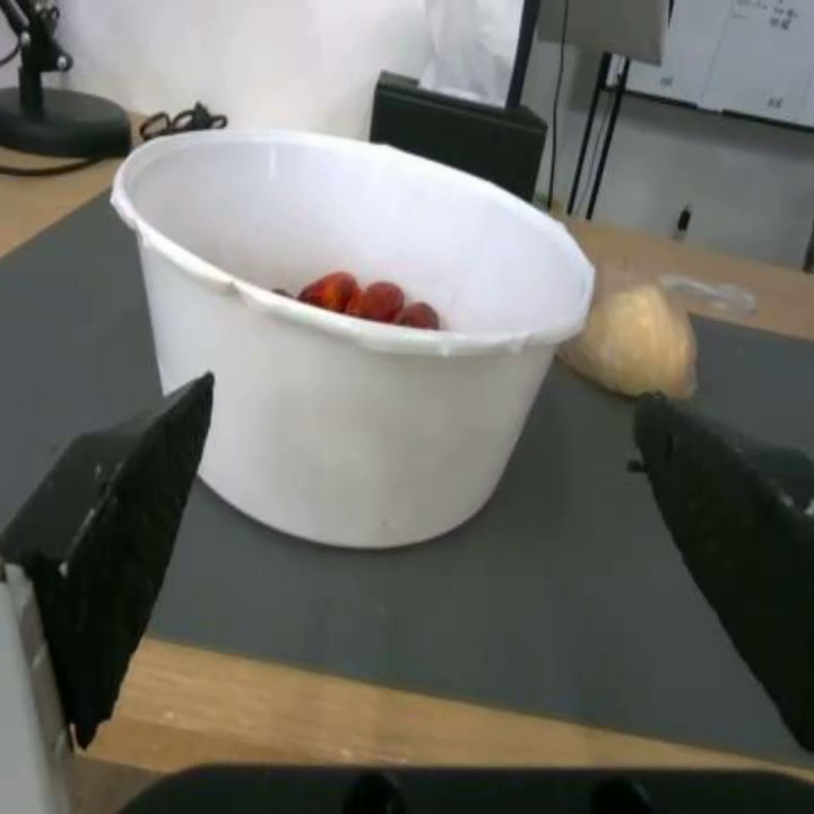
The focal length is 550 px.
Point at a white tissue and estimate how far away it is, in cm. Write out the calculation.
Position in the image: (457, 69)
Opposite edges: (433, 47), (514, 53)
Size in the image = √((514 − 433)² + (53 − 47)²) = 81 px
True size ≈ 9.4 cm
Depth = focal length × true size / size in the image = 550 × 9.4 / 81 = 63.8 cm
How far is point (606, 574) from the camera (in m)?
0.266
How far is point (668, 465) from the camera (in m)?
0.107
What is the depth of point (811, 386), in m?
0.482
